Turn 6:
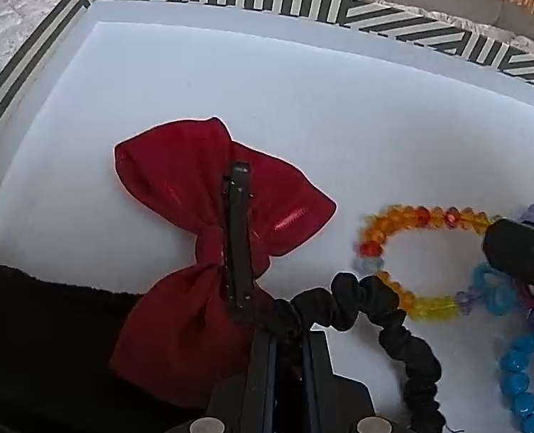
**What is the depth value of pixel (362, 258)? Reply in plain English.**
Seen from the camera, pixel (362, 258) lies at a depth of 165 mm.

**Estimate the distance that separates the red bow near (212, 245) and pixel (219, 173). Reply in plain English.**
Between the red bow near (212, 245) and pixel (219, 173), the distance is 32 mm.

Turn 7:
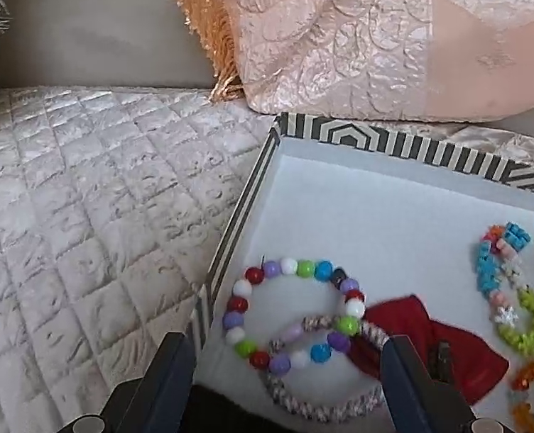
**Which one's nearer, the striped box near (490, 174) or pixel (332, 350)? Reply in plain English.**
For the striped box near (490, 174) versus pixel (332, 350), closer to the camera is pixel (332, 350).

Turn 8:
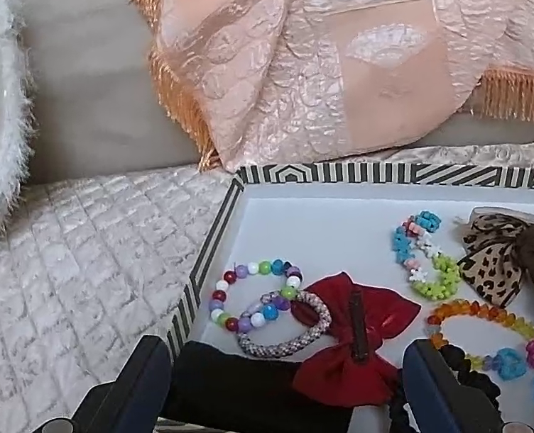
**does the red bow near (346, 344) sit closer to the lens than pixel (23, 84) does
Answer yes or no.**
Yes.

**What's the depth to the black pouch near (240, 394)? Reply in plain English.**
The black pouch near (240, 394) is at a depth of 214 mm.

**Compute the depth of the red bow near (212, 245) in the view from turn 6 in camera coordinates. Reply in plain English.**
The scene depth at the red bow near (212, 245) in the view from turn 6 is 136 mm.

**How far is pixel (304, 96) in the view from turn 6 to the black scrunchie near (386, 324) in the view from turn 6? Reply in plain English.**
As the crow flies, pixel (304, 96) in the view from turn 6 to the black scrunchie near (386, 324) in the view from turn 6 is 124 mm.

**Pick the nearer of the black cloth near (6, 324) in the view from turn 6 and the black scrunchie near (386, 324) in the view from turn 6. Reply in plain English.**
Measured from the camera, the closer of the black cloth near (6, 324) in the view from turn 6 and the black scrunchie near (386, 324) in the view from turn 6 is the black cloth.

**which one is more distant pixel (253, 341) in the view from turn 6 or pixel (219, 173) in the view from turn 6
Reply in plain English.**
Comparing how far pixel (253, 341) in the view from turn 6 and pixel (219, 173) in the view from turn 6 are from the camera, the farther is pixel (219, 173) in the view from turn 6.

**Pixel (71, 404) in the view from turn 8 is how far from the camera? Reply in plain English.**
The scene depth at pixel (71, 404) in the view from turn 8 is 261 mm.

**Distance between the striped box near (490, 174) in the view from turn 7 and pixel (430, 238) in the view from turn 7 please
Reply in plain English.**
The vector from the striped box near (490, 174) in the view from turn 7 to pixel (430, 238) in the view from turn 7 has a length of 60 mm.

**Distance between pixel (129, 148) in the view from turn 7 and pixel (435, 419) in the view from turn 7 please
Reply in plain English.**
A straight line from pixel (129, 148) in the view from turn 7 to pixel (435, 419) in the view from turn 7 would be 278 mm long.

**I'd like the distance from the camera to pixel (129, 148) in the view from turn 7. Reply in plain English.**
Measured from the camera, pixel (129, 148) in the view from turn 7 is 304 mm away.

